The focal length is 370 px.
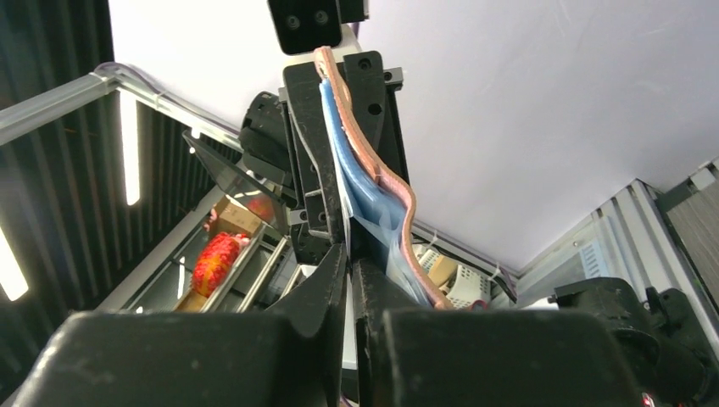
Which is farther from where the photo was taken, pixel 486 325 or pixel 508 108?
pixel 508 108

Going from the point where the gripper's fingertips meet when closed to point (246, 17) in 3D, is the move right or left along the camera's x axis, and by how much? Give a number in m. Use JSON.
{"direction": "left", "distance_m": 0.168}

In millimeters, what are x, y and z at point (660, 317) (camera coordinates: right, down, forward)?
(349, 125, 415)

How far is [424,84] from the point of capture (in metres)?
0.574

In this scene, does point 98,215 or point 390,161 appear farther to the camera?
point 98,215

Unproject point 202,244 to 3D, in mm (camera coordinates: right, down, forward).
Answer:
(-1775, 424, 4251)

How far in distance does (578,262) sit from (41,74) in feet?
8.089

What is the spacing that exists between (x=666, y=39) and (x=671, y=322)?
345mm

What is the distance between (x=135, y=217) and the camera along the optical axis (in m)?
3.430

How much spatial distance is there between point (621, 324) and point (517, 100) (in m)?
0.350

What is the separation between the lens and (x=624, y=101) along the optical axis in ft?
1.677

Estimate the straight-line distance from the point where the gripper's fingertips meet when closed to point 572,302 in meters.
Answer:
0.324

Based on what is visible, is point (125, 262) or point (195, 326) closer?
point (195, 326)

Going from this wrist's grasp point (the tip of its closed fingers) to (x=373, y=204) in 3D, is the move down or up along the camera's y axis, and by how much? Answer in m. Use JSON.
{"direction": "up", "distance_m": 0.019}

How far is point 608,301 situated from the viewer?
0.345 metres

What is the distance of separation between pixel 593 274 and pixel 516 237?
0.553 ft

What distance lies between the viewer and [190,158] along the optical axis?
390.7cm

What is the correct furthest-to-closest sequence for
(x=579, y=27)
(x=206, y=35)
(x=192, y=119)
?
1. (x=192, y=119)
2. (x=206, y=35)
3. (x=579, y=27)

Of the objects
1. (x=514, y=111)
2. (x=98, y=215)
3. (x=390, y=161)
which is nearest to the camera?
(x=390, y=161)

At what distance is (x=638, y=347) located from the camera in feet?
1.060

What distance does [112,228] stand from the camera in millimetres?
3154

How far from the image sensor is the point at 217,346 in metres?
0.032

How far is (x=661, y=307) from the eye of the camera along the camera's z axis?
41.5cm

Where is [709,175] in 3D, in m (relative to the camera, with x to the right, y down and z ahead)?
(0.469, -0.043, 0.481)

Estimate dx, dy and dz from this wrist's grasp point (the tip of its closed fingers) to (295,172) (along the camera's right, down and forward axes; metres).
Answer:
(-0.036, -0.041, 0.091)

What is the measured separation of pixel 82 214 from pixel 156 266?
1335mm

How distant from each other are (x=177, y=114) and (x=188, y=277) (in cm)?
377.9
